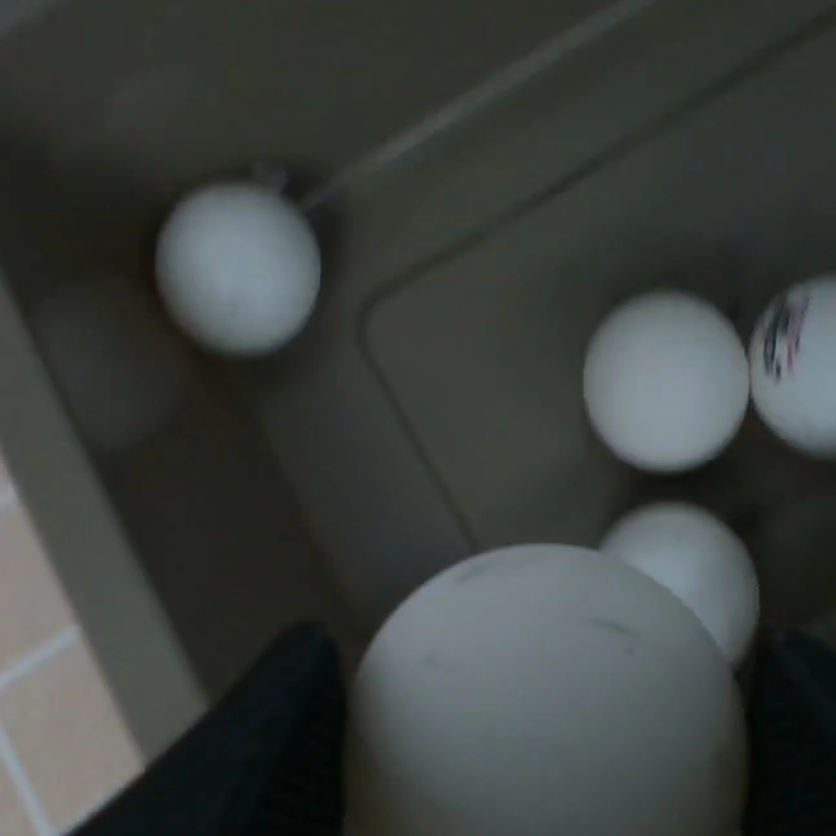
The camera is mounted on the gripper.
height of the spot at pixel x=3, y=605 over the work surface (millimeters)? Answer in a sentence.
It's 0 mm up.

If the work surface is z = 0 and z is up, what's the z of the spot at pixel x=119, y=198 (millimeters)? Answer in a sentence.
Its height is 41 mm.

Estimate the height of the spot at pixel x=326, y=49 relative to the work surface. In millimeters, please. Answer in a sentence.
It's 46 mm up.

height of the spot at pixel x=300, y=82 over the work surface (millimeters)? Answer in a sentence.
Its height is 41 mm.

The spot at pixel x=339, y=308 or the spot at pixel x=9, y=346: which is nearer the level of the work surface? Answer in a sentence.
It's the spot at pixel x=339, y=308.

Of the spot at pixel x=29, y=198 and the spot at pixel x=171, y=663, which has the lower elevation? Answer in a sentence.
It's the spot at pixel x=29, y=198.

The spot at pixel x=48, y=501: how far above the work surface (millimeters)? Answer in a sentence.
Its height is 89 mm.

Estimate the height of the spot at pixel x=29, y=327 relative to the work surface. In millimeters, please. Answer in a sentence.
Its height is 87 mm.

